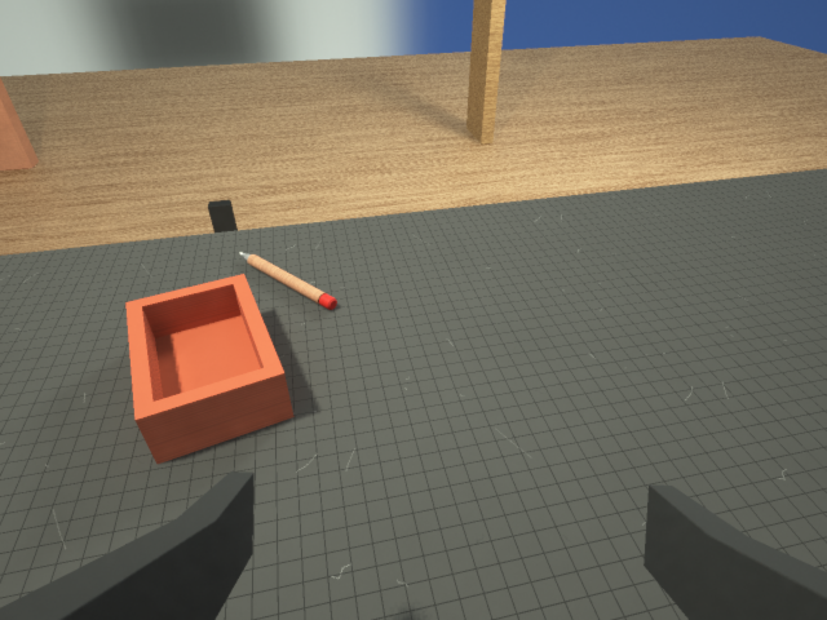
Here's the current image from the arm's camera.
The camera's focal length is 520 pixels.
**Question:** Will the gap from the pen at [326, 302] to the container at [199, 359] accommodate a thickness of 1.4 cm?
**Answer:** Yep

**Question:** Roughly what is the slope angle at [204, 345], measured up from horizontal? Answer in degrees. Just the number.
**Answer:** 0

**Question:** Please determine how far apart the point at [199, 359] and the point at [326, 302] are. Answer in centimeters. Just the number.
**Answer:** 7.7

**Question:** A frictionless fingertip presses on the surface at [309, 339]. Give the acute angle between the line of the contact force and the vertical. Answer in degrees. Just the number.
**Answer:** 0

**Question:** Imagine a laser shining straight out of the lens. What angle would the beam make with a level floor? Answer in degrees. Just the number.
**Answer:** 38

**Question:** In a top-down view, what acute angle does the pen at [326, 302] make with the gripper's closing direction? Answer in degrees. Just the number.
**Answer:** 39

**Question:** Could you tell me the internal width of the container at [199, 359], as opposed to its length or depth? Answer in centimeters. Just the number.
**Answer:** 4.6

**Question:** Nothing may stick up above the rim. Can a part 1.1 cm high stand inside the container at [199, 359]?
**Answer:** Yep

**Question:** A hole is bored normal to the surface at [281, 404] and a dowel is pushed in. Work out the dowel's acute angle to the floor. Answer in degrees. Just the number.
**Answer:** 0

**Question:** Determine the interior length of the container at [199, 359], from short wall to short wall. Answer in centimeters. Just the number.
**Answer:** 7.3

